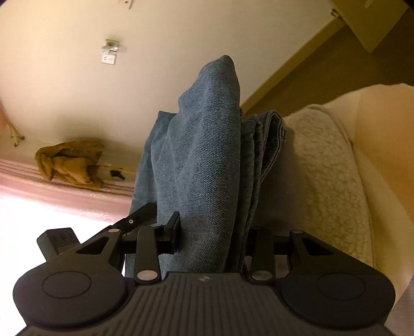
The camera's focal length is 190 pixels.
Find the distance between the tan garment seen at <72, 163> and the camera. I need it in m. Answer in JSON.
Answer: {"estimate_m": 1.38}
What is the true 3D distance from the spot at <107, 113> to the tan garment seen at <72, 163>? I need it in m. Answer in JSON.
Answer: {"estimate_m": 0.52}
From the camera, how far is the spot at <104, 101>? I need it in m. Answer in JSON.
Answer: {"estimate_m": 1.25}
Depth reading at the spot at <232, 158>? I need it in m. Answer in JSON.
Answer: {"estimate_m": 0.10}
